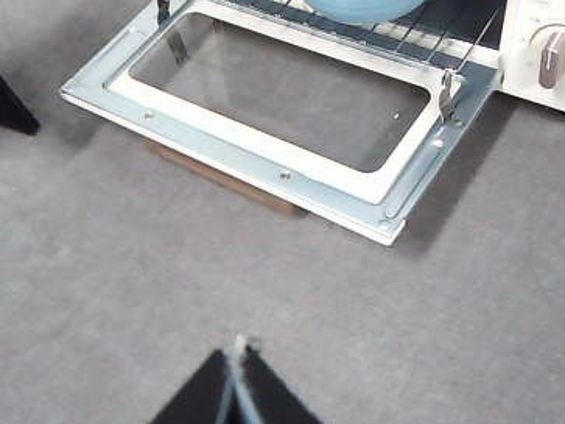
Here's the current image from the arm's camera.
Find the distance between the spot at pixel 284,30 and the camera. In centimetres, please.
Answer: 56.7
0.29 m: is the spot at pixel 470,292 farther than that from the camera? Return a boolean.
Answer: true
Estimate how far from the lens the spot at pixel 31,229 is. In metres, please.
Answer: 0.523
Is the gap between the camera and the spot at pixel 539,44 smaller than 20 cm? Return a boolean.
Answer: false
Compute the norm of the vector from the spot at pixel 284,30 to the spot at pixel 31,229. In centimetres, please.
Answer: 25.3
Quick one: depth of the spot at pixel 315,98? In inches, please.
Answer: 22.3
